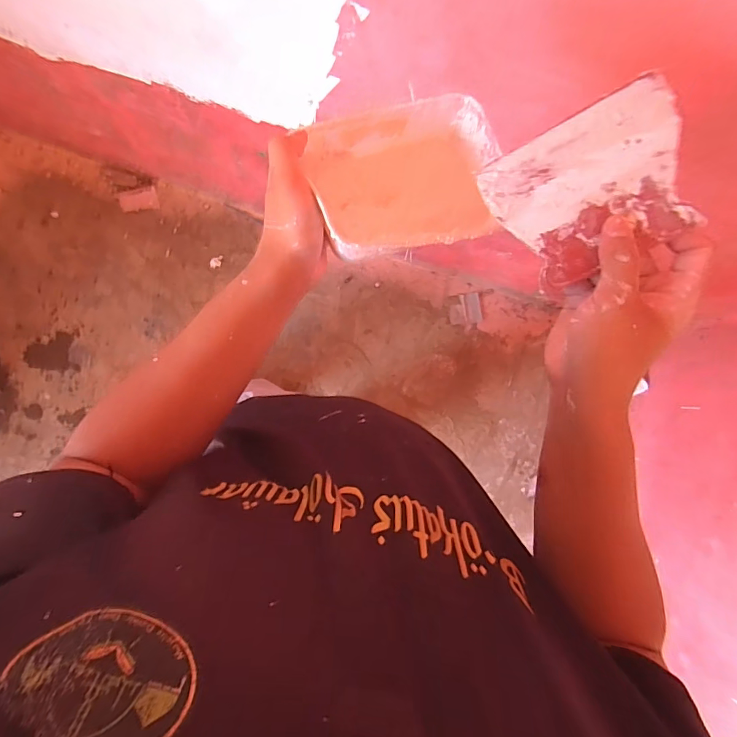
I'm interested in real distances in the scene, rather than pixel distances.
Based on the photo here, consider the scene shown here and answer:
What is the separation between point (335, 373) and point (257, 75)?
90.1 centimetres

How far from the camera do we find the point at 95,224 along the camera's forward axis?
4.737 ft

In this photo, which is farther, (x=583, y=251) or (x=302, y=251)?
(x=302, y=251)

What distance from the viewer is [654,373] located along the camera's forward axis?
1.492m

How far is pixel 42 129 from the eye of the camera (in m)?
1.266

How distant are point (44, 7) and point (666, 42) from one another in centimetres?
100.2

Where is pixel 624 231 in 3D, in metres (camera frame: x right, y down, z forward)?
(0.173, -0.092, 0.301)

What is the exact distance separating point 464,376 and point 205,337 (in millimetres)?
1314

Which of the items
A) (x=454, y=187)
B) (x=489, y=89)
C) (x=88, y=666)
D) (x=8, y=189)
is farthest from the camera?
(x=8, y=189)

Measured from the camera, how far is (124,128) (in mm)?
1127

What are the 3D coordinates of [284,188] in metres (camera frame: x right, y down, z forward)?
(-0.063, -0.135, 0.335)

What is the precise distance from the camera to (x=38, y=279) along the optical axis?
1.427 meters

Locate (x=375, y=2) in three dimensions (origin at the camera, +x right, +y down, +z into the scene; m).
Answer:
(0.009, -0.478, 0.583)

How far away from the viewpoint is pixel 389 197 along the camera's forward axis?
1.297 ft

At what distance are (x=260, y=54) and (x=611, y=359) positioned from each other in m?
0.783

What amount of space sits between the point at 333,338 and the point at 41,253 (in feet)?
3.189

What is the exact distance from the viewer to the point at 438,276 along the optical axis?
1.543 meters

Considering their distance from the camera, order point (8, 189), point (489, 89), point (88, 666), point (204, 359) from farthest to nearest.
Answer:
point (8, 189) > point (489, 89) > point (204, 359) > point (88, 666)

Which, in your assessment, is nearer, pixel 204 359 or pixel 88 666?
pixel 88 666

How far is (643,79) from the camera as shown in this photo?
293mm

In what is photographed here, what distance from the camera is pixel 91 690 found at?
161 mm

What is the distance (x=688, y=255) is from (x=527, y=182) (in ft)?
0.392

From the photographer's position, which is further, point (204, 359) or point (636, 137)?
point (204, 359)
